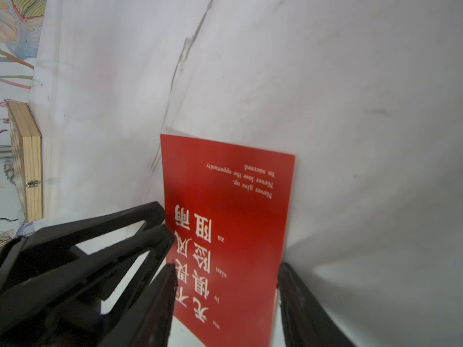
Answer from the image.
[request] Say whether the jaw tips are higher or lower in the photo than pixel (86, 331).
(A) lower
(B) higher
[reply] (B)
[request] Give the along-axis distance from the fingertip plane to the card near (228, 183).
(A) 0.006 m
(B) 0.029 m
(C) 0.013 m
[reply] (B)
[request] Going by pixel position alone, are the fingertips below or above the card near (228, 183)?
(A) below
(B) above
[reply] (A)
